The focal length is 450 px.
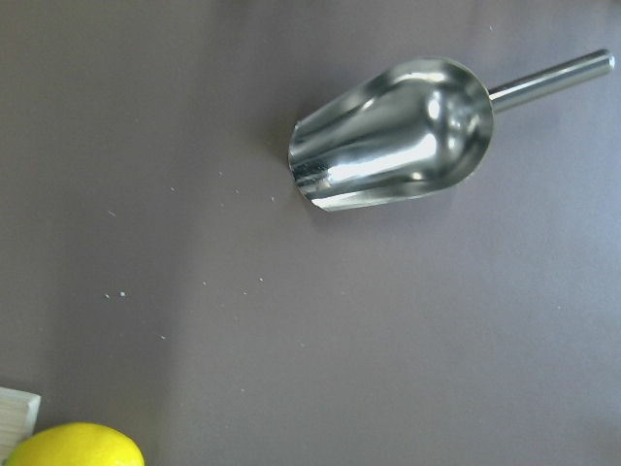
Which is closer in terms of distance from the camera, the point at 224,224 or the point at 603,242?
the point at 224,224

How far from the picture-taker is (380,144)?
33.1cm

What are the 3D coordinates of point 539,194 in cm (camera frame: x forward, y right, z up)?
(37.7, 19.1, 3.1)

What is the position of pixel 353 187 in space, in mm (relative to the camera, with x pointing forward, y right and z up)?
(340, 32, 33)

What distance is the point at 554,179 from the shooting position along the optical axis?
0.378m

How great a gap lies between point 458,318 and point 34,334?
327 millimetres

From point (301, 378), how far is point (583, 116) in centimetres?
32.2

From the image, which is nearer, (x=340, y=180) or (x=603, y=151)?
(x=340, y=180)

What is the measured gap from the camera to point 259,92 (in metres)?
0.344

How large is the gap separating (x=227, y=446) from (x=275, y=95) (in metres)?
0.274

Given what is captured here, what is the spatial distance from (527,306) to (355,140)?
204mm

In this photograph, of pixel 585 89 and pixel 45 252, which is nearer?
pixel 45 252

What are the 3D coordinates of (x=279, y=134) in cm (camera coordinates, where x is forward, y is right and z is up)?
(34.7, -2.5, 7.5)

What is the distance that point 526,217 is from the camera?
37.6 cm

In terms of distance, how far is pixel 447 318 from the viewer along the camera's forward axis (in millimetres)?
370

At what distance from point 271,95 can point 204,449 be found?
0.910 feet

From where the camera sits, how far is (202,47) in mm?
337

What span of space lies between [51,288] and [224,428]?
6.56 inches

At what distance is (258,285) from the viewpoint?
1.141 feet

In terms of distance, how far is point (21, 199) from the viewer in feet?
1.059

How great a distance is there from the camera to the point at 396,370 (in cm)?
36.5
